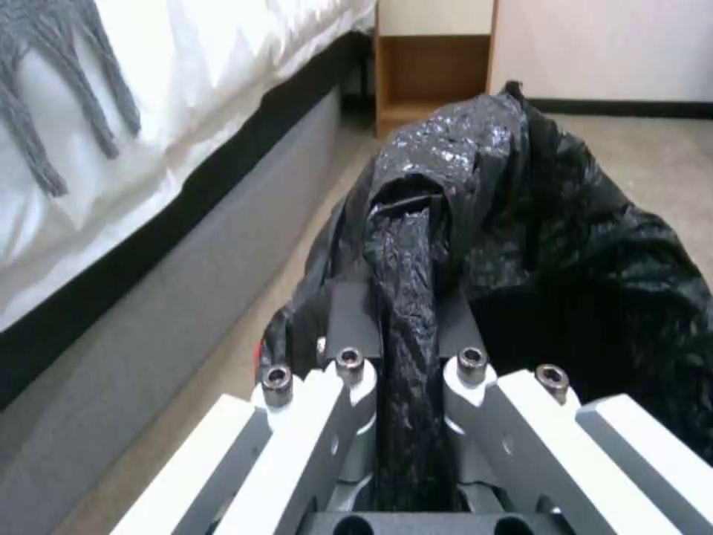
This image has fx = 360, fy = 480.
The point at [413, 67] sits 1.535 meters from the camera.
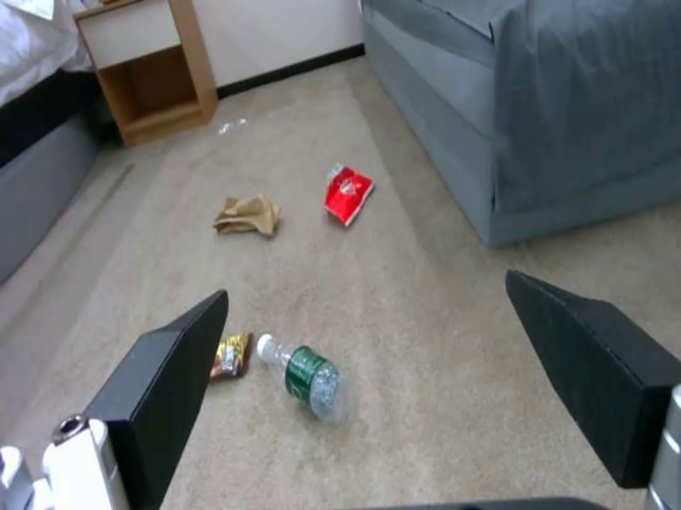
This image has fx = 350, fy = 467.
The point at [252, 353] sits 0.618 meters from the camera.
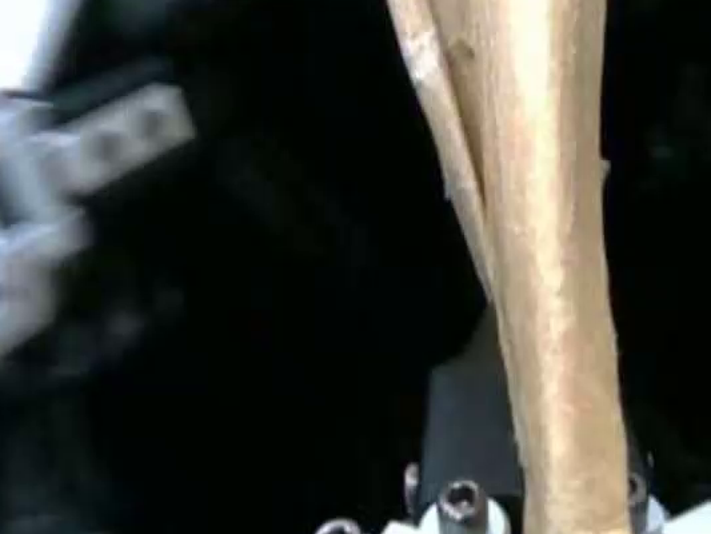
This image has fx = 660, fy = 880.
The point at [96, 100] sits 0.166 meters from the camera.
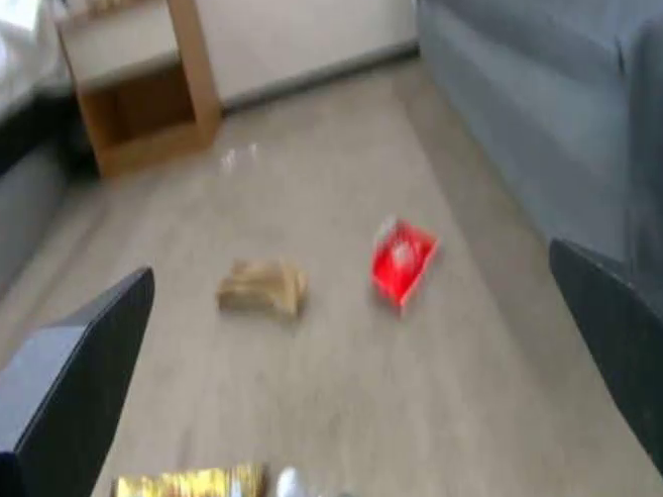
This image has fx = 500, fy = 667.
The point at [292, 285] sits 0.872 meters from the camera.
